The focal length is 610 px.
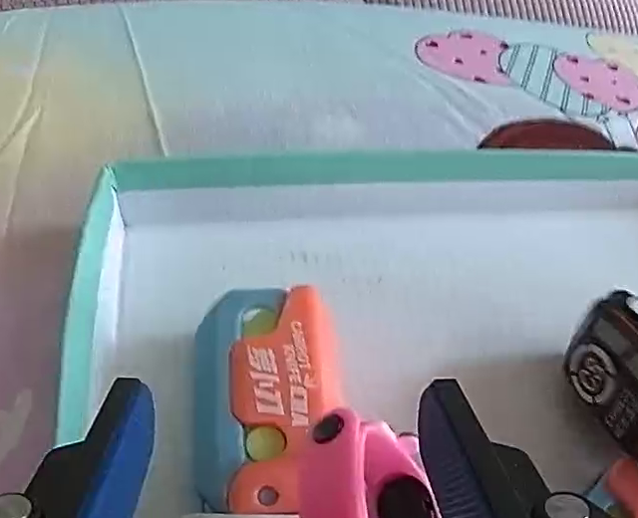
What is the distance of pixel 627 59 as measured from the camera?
0.348m

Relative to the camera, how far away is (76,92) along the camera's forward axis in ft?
0.863

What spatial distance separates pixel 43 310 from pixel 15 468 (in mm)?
57

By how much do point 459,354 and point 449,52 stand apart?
0.189 meters

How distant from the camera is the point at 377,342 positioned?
19.9 cm

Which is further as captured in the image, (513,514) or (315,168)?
(315,168)

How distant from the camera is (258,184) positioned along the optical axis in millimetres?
213

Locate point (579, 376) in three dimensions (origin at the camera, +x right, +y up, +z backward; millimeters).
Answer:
(82, -37, -179)

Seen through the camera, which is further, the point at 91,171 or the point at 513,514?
the point at 91,171

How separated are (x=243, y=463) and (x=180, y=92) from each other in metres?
0.181

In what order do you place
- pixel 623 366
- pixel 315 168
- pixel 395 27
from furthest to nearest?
pixel 395 27 → pixel 315 168 → pixel 623 366

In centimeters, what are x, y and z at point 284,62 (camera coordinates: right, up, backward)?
(-1.6, 9.8, -29.4)

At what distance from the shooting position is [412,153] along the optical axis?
21.8 centimetres

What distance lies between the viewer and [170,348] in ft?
0.624

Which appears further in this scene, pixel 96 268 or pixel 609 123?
pixel 609 123

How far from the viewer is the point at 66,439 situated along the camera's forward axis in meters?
0.142

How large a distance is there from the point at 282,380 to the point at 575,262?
0.436 feet

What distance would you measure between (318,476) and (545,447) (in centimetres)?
8.8

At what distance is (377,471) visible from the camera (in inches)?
6.12

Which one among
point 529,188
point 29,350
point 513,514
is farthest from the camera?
point 529,188

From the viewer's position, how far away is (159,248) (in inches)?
8.39

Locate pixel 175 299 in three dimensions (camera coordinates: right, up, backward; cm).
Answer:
(-4.8, -1.4, -20.2)

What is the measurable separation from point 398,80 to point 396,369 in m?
0.159
